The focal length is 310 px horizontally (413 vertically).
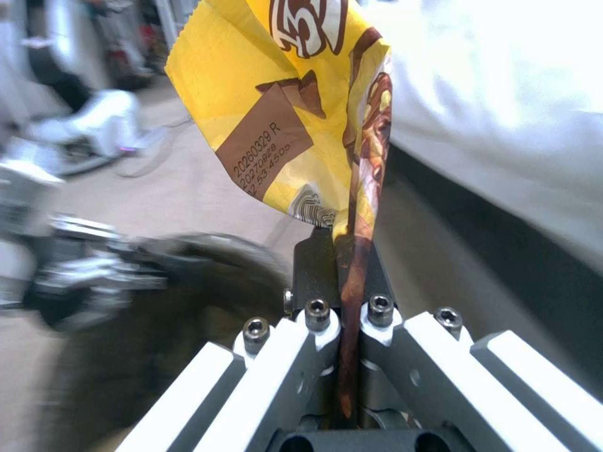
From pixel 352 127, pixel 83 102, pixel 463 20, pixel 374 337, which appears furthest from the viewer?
pixel 83 102

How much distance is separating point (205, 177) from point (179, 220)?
271mm

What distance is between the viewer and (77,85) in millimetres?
1684

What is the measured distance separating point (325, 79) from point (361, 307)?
0.256ft

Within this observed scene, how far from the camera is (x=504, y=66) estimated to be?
31.9cm

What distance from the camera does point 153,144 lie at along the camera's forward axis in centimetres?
188.3

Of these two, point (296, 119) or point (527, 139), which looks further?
point (527, 139)

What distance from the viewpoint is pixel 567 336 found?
40.7 cm

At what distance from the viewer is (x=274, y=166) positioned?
15.6 centimetres

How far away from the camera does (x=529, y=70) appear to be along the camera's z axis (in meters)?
0.292

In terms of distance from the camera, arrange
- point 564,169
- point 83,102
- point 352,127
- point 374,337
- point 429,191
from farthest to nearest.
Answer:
point 83,102, point 429,191, point 564,169, point 352,127, point 374,337

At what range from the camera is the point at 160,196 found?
4.642 ft

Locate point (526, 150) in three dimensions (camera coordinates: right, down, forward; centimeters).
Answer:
(22.4, -5.7, 30.4)

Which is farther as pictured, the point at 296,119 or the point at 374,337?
the point at 296,119

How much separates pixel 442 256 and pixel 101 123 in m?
1.797

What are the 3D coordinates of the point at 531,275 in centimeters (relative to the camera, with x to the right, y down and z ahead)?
(32.8, 5.4, 43.5)

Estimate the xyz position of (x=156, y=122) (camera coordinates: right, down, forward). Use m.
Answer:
(-1.005, -0.529, 2.059)

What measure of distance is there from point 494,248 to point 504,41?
0.871 feet

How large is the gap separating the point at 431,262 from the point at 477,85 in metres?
0.533

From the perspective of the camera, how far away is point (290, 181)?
0.505ft

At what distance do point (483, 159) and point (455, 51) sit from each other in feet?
0.366

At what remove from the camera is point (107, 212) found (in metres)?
1.398

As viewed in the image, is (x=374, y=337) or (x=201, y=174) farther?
(x=201, y=174)
